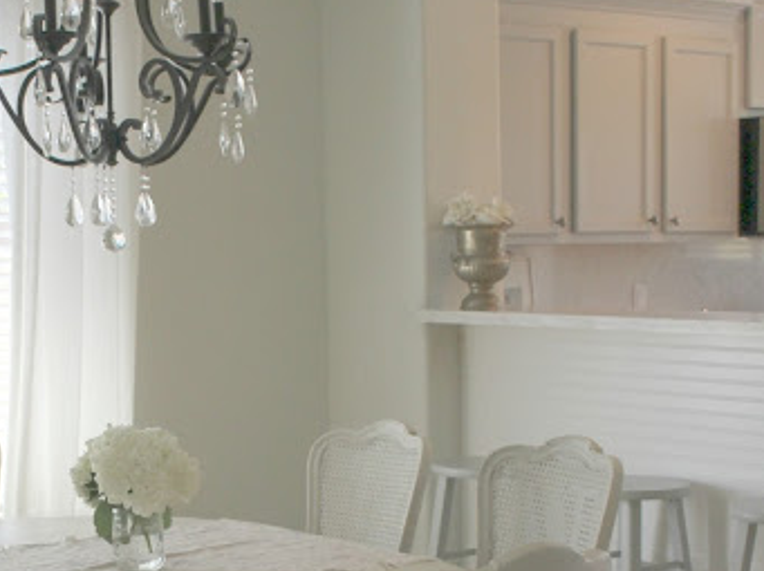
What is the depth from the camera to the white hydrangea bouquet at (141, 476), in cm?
330.9
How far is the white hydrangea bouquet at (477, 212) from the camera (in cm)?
509.0
